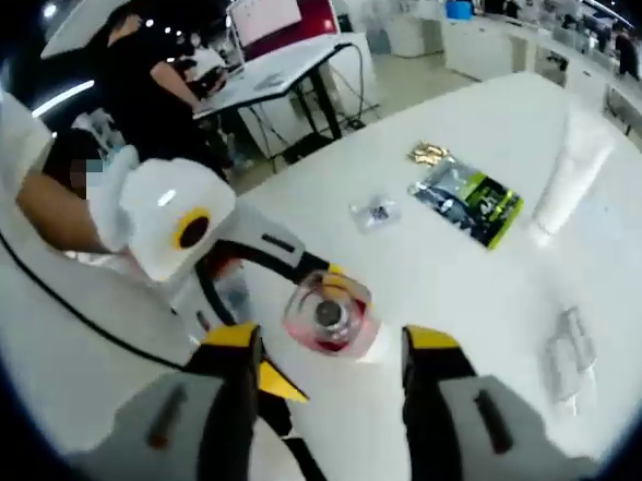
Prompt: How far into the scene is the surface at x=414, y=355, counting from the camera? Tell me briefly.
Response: About 7.5cm from the camera.

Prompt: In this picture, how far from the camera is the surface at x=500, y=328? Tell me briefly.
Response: Somewhere near 18.1cm.

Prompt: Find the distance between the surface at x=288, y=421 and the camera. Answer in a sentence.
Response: I'd estimate 22.0cm.

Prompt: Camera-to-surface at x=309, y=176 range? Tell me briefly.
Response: Looks like 43.0cm.

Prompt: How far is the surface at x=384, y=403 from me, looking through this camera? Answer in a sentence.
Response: The camera is 19.8cm from the surface at x=384, y=403.

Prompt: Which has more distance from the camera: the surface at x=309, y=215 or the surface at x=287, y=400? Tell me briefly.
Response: The surface at x=309, y=215, I'd say.

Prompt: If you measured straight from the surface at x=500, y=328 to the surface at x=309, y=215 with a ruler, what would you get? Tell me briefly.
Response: Approximately 32.5cm.

